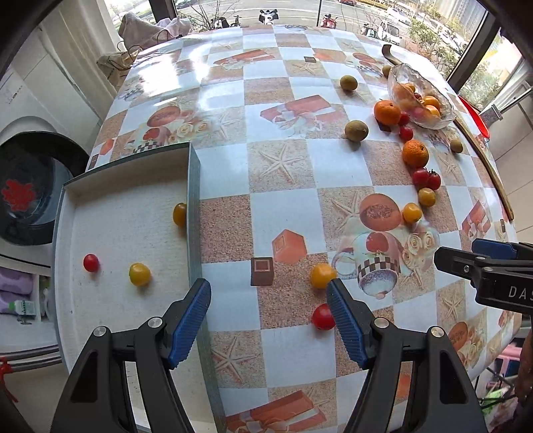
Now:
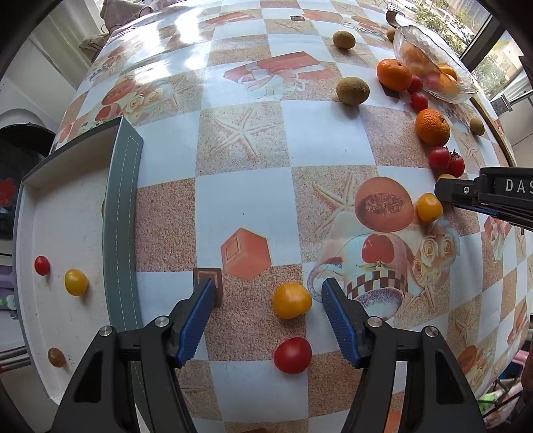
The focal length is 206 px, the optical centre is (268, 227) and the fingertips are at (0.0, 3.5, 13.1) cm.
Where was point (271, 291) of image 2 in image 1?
[307, 271]
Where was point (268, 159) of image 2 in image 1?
[301, 183]
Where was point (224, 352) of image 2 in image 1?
[273, 321]
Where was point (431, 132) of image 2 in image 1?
[413, 158]
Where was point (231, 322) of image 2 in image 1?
[279, 296]
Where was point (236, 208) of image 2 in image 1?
[281, 216]
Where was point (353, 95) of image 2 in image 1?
[356, 135]
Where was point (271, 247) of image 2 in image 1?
[306, 241]
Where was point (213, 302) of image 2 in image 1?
[266, 281]
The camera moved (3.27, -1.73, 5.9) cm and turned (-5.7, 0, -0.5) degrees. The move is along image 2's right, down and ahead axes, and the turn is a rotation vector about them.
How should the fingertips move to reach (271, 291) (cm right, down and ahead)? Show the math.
Same point in image 1: (307, 271)
Lens distortion: small
Without the rotation = (307, 271) rotated by (5.7, 0, 0.5) degrees = (306, 250)
Disparity in y = 250 − 291 = -41 px
Pixels from centre = 250 − 227 = 23 px
Depth = (focal length × move down − pixels from centre × move ahead) / disparity = (206 × (-1.73) − 23 × 5.9) / (-41) = (-356.38 − 135.7) / (-41) = -492.08 / (-41) = 12.0 cm
Right of the camera ≈ 0.2 cm
Down from the camera ≈ 3.9 cm
Offset = (right, down, depth) − fingertips = (0.2, 3.9, 12.0) − (0.0, 3.5, 13.1) = (0.2, 0.4, -1.1) cm
Is that point where the fingertips would close? yes
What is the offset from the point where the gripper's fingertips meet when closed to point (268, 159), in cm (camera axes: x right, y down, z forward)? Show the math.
Same point in image 1: (301, 183)
Lens distortion: small
Without the rotation = (301, 183) rotated by (5.7, 0, 0.5) degrees = (302, 161)
Disparity in x = 302 − 268 = 34 px
Pixels from centre = 302 − 268 = 34 px
Depth = (focal length × move right − pixels from centre × move ahead) / disparity = (206 × 3.27 − 34 × 5.9) / 34 = (673.62 − 200.6) / 34 = 473.02 / 34 = 13.9 cm
Right of the camera ≈ 0.0 cm
Down from the camera ≈ -4.8 cm
Offset = (right, down, depth) − fingertips = (0.0, -4.8, 13.9) − (0.0, 3.5, 13.1) = (0.0, -8.3, 0.8) cm
Is that point where the fingertips would close? no
